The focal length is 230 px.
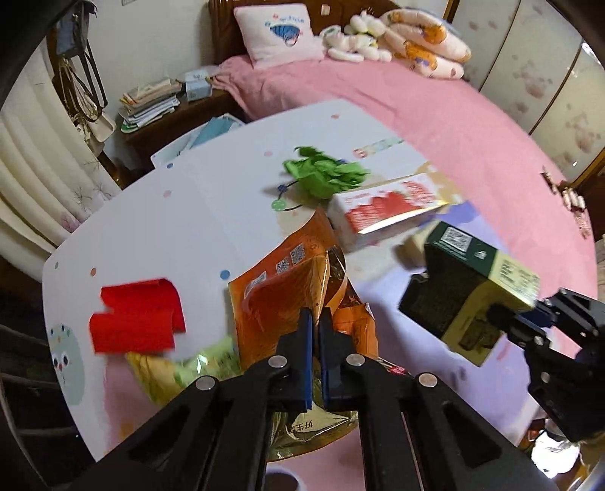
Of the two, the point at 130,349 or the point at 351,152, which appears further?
the point at 351,152

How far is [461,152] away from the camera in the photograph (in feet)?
2.086

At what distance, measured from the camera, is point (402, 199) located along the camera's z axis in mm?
236

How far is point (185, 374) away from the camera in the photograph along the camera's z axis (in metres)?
0.145

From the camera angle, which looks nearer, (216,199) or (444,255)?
(444,255)

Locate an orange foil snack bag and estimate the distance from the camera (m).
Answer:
[287, 280], 0.143 m

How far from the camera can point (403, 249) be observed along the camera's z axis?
0.842 ft

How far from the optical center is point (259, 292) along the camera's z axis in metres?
0.158

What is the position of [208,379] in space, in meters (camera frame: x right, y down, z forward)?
(-0.035, 0.042, 0.066)

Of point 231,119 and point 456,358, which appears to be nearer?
point 456,358

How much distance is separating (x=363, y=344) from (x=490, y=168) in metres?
0.899

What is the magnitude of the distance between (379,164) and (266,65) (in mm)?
875

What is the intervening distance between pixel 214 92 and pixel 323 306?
3.389ft

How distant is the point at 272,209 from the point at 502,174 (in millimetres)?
914

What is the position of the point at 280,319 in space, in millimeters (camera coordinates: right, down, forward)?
(-19, 39, 139)

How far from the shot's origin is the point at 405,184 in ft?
0.812

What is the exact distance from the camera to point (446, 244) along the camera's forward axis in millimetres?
133

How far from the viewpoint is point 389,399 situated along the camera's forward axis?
5.8cm
